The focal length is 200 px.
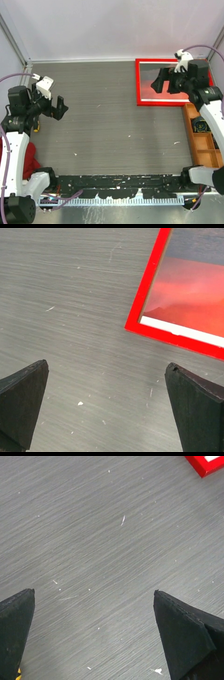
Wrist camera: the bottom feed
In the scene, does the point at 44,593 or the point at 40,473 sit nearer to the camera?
the point at 44,593

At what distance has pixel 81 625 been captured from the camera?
14.32 inches

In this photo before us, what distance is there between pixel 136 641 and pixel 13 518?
1.128ft

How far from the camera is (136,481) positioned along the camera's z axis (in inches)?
17.61

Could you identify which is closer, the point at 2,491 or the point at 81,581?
the point at 81,581

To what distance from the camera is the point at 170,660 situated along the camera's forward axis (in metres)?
0.119

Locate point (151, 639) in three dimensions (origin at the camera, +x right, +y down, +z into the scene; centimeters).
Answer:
(7.0, 12.9, 36.9)

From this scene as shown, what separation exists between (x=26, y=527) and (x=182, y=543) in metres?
0.320

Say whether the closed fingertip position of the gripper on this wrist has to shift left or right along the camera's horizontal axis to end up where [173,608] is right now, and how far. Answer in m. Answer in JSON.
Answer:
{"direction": "right", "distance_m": 0.047}

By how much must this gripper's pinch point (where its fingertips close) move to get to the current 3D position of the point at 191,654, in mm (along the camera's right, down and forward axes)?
(49, 20, -56)

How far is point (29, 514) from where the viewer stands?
408 millimetres

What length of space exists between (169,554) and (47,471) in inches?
12.52

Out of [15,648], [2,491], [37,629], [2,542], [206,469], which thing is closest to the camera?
[15,648]

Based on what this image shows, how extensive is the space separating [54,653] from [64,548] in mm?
197

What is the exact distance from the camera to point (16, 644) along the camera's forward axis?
0.111 metres

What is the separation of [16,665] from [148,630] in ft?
0.957

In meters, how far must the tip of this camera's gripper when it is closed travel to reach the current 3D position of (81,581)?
0.239

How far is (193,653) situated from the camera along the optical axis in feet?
0.301

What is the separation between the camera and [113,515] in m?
0.423

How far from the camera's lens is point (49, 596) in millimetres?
371

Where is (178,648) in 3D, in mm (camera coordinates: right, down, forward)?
(34, 42, 107)

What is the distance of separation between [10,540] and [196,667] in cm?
39.9

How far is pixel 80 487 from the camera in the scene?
0.433 metres

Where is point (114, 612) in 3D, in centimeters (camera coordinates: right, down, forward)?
(0.5, 8.2, 37.5)

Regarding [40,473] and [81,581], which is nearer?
[81,581]

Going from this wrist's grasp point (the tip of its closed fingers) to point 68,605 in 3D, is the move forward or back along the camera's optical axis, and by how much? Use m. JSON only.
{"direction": "forward", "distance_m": 0.222}

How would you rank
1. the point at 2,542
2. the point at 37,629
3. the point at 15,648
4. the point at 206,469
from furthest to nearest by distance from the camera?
1. the point at 206,469
2. the point at 2,542
3. the point at 37,629
4. the point at 15,648
